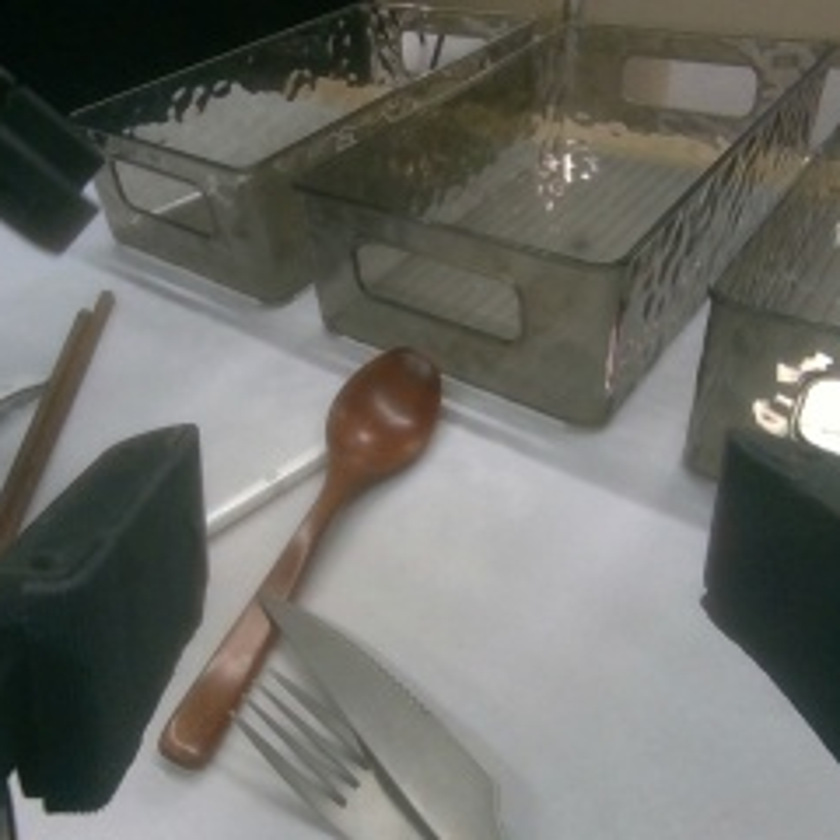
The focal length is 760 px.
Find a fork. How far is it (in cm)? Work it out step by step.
Location: (320, 761)
Edge pixels: (300, 797), (360, 743)
Size in the image = sqrt((360 - 300)^2 + (797 - 743)^2) = 81 px
Physical size: about 2.1 cm
Depth = focal length * physical size / size in the image = 760 * 2.1 / 81 = 19.7 cm
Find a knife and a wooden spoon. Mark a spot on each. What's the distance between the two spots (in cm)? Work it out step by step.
Knife: at (446, 789), depth: about 20.0 cm
Wooden spoon: at (386, 407), depth: about 29.8 cm
Difference across the image: about 10.3 cm
Depth difference = 29.8 - 20.0 = 9.8 cm
Distance = sqrt(difference across the image^2 + depth difference^2) = sqrt(10.3^2 + 9.8^2) = 14.2 cm
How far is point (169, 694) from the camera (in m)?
0.24
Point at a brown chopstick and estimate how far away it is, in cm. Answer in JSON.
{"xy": [8, 512], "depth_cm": 30.3}
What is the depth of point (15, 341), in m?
0.40
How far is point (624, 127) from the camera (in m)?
0.48
